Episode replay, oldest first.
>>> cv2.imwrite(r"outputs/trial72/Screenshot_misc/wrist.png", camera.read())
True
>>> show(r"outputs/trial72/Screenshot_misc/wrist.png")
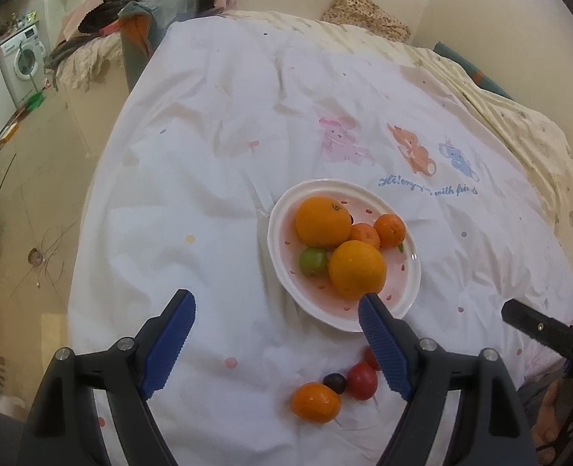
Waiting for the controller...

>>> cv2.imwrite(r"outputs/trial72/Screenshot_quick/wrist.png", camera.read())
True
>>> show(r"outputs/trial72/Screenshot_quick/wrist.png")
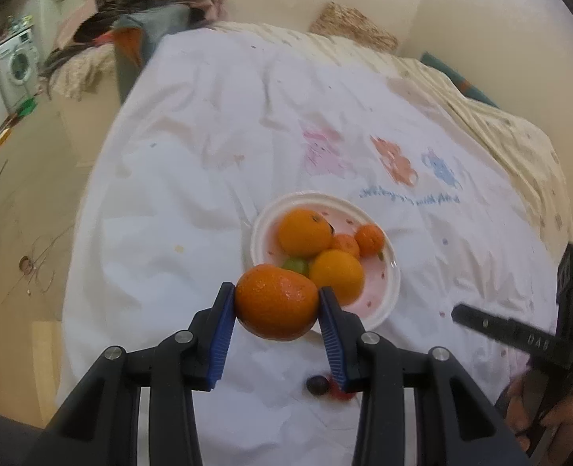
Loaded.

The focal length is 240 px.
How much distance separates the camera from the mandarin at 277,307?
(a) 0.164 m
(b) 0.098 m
b
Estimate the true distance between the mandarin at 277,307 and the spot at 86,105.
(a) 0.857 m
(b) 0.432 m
a
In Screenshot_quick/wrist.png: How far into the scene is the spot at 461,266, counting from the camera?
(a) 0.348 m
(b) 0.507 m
a
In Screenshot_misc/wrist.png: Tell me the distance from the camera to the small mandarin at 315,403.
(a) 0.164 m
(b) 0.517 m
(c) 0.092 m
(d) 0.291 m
a
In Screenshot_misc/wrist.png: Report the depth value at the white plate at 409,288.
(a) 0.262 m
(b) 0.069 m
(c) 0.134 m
a
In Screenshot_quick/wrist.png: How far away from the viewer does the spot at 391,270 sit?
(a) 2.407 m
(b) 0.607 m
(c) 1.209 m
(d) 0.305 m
d
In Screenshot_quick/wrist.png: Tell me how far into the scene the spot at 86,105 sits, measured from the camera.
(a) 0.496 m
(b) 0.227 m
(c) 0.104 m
a
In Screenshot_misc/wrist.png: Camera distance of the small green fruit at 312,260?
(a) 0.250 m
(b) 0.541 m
a
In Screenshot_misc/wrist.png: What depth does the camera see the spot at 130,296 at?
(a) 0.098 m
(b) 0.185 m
b
